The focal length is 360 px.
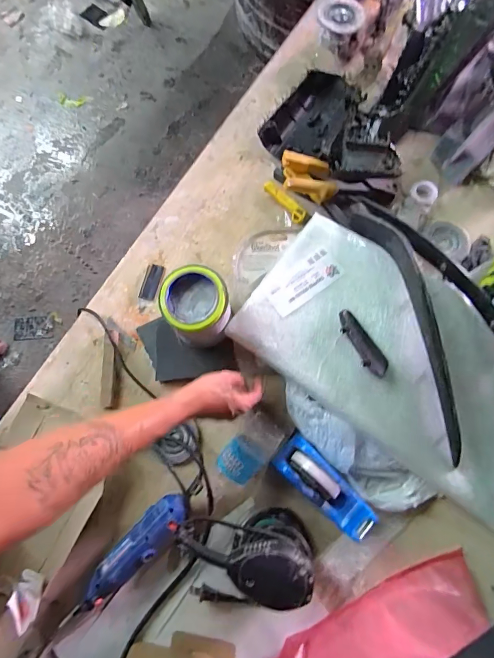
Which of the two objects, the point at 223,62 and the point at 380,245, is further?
the point at 223,62

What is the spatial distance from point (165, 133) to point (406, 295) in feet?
3.437

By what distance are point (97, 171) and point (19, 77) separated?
510 millimetres

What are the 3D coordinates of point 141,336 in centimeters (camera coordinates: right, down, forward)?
(-19.3, 1.4, 65.9)

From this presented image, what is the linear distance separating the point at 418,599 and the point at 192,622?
34.3 centimetres

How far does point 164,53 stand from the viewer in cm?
128.3

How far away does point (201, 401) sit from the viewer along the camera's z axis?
476 millimetres

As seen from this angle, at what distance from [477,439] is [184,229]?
63.7 cm

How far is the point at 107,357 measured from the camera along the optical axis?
25.18 inches

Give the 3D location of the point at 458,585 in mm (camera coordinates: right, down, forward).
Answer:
(318, 387, 542)

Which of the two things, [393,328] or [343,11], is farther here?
[343,11]

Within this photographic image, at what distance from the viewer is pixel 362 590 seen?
0.550 m

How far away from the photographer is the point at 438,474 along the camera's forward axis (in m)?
0.572

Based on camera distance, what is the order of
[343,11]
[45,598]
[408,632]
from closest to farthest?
1. [408,632]
2. [45,598]
3. [343,11]

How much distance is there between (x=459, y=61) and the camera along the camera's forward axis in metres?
0.635

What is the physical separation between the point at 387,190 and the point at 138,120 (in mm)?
983

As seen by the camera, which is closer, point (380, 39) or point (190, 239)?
point (190, 239)

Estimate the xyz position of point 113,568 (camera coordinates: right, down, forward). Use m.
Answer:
(-0.196, 0.351, 0.527)

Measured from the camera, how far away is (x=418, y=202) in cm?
70.1

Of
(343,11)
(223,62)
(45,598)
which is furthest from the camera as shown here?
(223,62)

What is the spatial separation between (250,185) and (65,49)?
1187 mm

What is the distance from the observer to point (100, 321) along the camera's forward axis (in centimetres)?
65.0

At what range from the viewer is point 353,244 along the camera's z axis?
2.066ft
